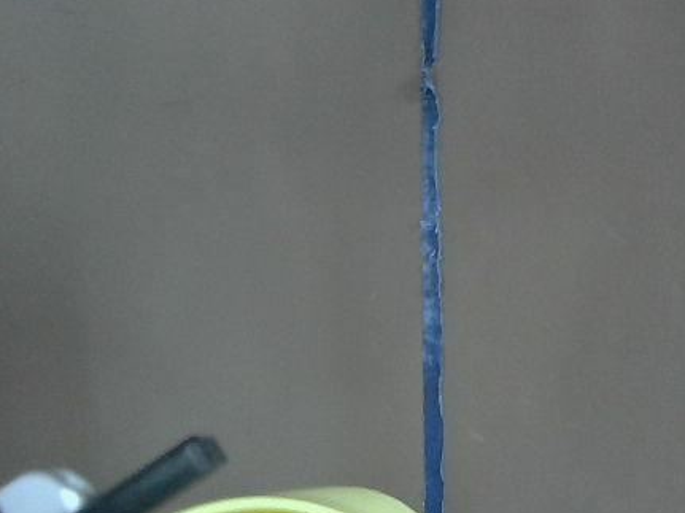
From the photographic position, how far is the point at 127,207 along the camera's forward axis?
404 mm

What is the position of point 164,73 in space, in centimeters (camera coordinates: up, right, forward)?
(9.2, -8.9, 37.7)

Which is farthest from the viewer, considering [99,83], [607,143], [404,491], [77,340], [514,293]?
[77,340]

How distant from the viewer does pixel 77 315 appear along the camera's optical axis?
0.437m

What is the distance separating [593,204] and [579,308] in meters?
0.044

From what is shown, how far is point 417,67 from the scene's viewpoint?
311mm

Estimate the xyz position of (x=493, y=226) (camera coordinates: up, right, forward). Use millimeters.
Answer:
(13, 64, 306)

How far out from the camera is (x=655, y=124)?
26.8cm

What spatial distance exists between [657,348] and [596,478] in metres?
0.063

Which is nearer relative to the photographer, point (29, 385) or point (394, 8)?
point (394, 8)

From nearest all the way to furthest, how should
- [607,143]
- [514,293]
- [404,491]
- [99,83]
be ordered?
[607,143] → [514,293] → [404,491] → [99,83]

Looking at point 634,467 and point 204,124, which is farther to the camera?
point 204,124

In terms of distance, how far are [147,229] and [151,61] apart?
0.088m

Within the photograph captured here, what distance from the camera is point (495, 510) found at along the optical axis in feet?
1.079

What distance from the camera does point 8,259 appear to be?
18.03 inches

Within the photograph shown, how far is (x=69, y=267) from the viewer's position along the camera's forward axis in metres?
0.434

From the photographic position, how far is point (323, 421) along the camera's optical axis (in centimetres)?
36.6

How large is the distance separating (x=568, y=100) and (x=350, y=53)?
9.9 cm

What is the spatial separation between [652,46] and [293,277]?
0.190m

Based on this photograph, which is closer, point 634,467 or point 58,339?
point 634,467

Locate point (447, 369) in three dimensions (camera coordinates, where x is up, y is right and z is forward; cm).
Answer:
(-5.1, 4.7, 32.9)

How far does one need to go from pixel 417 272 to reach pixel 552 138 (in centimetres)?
8.4

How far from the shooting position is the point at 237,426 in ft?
1.291
